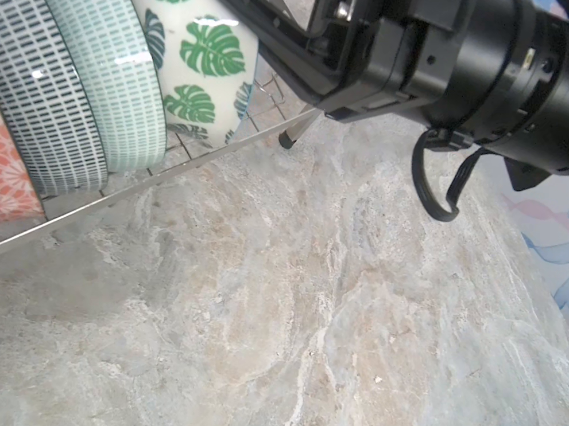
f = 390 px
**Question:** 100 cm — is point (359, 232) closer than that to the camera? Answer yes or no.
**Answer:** Yes

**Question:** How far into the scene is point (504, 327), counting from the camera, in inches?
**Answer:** 19.2 in

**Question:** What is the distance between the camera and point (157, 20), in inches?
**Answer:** 6.5 in

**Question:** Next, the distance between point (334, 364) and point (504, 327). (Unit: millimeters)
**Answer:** 277 mm

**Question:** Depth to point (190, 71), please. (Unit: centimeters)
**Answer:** 17.4 cm

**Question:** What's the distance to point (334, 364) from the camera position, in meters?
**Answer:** 0.330 m

